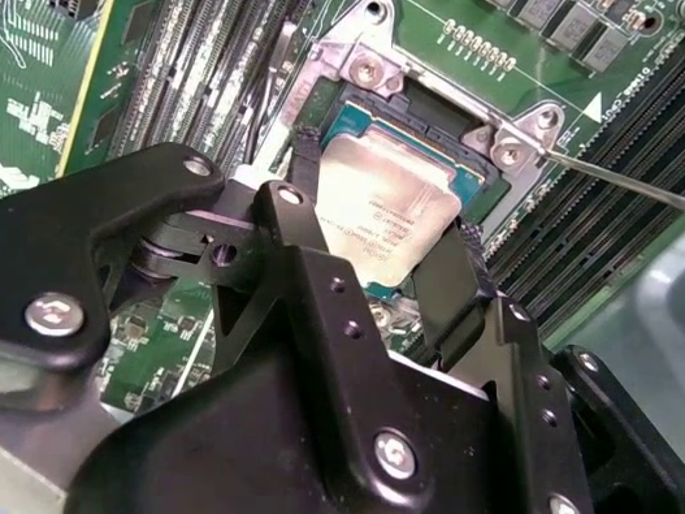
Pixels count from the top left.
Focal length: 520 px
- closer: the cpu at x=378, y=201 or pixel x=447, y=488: pixel x=447, y=488
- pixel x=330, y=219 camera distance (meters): 0.148
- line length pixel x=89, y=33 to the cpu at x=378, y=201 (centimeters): 9.0
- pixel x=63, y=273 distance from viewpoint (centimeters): 6.6
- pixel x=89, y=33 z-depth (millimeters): 133
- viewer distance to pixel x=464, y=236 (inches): 5.7
